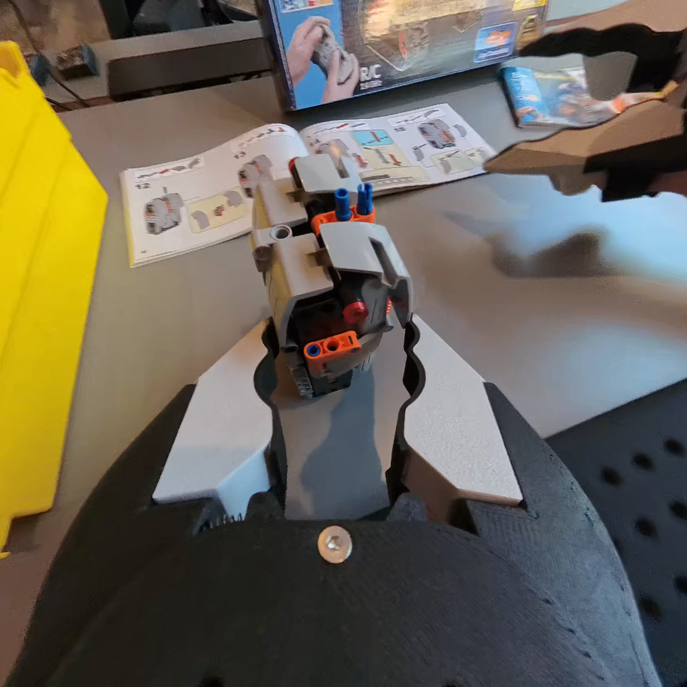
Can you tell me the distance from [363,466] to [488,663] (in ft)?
0.449

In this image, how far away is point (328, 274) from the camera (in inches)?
3.65

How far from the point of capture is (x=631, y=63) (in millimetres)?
193

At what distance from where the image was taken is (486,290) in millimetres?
227

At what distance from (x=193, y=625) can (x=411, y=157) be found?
1.164 ft

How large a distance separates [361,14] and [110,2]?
1478 mm

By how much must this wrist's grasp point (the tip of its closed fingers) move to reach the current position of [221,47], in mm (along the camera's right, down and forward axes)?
(-172, -404, 255)

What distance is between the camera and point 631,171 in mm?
182

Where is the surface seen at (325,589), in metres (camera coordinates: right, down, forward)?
(-0.003, 0.038, 0.045)

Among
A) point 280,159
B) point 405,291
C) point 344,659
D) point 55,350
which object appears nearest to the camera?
point 344,659

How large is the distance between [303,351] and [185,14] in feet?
5.973

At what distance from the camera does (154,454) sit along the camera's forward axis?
0.229 feet

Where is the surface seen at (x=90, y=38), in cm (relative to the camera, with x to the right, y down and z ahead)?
(-172.3, -207.9, 196.4)

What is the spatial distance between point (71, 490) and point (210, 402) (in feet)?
0.517

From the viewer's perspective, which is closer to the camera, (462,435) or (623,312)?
(462,435)

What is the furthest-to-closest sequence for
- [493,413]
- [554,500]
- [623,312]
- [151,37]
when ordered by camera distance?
[151,37] → [623,312] → [493,413] → [554,500]

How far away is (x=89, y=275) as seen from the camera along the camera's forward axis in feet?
0.734

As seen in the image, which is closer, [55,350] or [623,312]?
[55,350]

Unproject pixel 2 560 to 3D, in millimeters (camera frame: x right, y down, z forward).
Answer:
(-179, 114, 151)

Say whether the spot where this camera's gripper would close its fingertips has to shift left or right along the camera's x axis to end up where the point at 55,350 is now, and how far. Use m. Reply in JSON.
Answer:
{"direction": "left", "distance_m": 0.178}

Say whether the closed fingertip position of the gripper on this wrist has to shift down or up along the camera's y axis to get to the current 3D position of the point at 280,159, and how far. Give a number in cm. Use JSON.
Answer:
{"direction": "up", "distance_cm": 15.9}

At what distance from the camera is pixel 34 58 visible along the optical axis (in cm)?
36.1

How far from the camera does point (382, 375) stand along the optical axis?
0.196 metres

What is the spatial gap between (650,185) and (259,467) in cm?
28.5

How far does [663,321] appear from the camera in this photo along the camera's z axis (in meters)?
0.214

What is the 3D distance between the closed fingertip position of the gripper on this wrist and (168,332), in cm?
13.9
